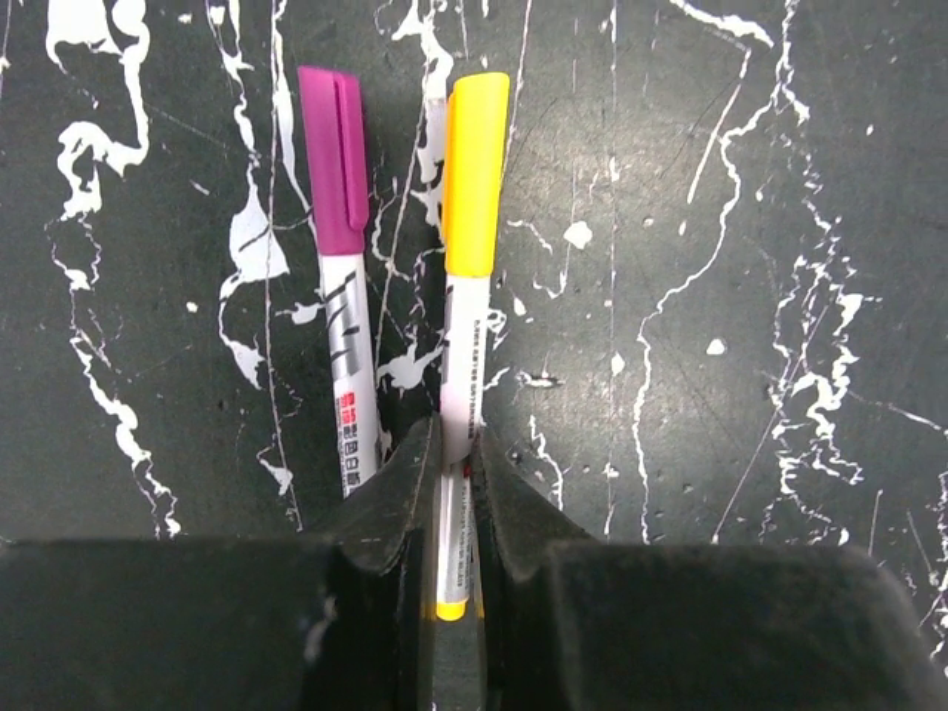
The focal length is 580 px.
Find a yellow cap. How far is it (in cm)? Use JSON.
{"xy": [479, 97], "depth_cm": 11.6}
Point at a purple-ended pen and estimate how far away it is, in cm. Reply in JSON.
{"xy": [331, 95], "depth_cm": 12.5}
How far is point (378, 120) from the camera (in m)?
0.136
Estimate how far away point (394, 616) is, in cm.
6.4
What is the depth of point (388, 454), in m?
0.160
